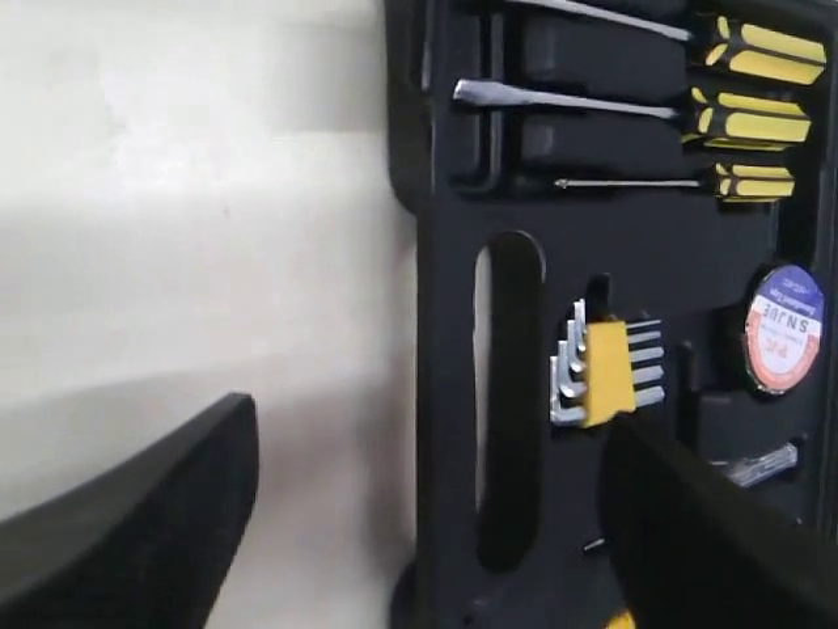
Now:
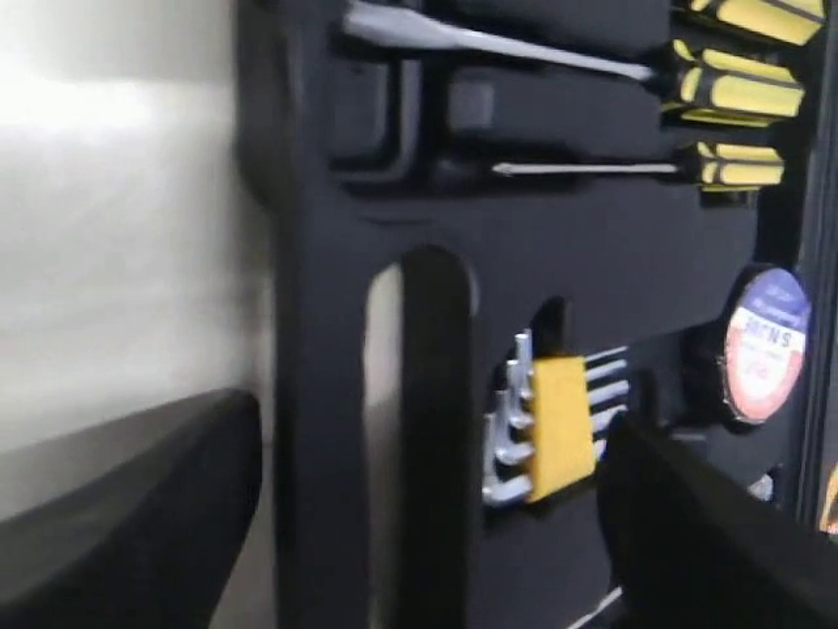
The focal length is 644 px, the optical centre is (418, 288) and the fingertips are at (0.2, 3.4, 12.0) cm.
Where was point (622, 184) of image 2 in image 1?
[651, 194]
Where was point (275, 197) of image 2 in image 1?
[414, 202]
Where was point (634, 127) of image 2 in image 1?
[660, 153]
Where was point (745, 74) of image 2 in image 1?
[754, 110]
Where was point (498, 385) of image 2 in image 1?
[560, 337]
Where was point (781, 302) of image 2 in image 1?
[796, 293]
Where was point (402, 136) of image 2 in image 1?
[491, 162]
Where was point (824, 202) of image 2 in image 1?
[834, 212]
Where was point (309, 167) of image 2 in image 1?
[440, 185]
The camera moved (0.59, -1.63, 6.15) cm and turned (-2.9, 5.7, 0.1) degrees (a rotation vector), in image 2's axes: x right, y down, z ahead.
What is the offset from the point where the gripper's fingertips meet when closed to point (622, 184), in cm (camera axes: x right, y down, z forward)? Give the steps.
Same point in image 1: (651, 194)
Lens distortion: small
With the camera's turn undone = (651, 194) rotated by (2.9, -5.7, -0.1) degrees = (582, 163)
Disparity in x = 582 − 622 = -40 px
Pixels from centre = 582 − 418 = 164 px
Depth = (focal length × move right − pixels from centre × move ahead) ÷ disparity = (644 × 0.59 − 164 × 6.15) ÷ (-40) = (379.96 − 1008.6) ÷ (-40) = -628.64 ÷ (-40) = 15.7 cm
Right of the camera = (x − centre x) × depth ÷ focal length = (622 − 418) × 15.7 ÷ 644 = 5.0 cm
Down from the camera = (y − centre y) × depth ÷ focal length = (184 − 288) × 15.7 ÷ 644 = -2.5 cm
From the fingertips = (right, down, depth) − fingertips = (5.0, -2.5, 15.7) − (0.2, 3.4, 12.0) = (4.8, -5.9, 3.7) cm
Would closing now pinch that exact spot? no
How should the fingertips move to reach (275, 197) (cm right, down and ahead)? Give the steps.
Same point in image 1: (414, 202)
Lens distortion: small
With the camera's turn undone = (414, 202) rotated by (2.9, -5.7, -0.1) degrees = (349, 168)
Disparity in x = 349 − 275 = 74 px
Pixels from centre = 349 − 418 = -69 px
Depth = (focal length × move right − pixels from centre × move ahead) ÷ disparity = (644 × 0.59 − (-69) × 6.15) ÷ 74 = (379.96 − (-424.35)) ÷ 74 = 804.31 ÷ 74 = 10.9 cm
Right of the camera = (x − centre x) × depth ÷ focal length = (275 − 418) × 10.9 ÷ 644 = -2.4 cm
Down from the camera = (y − centre y) × depth ÷ focal length = (197 − 288) × 10.9 ÷ 644 = -1.5 cm
From the fingertips = (right, down, depth) − fingertips = (-2.4, -1.5, 10.9) − (0.2, 3.4, 12.0) = (-2.6, -4.9, -1.1) cm
Would closing now pinch that exact spot? no
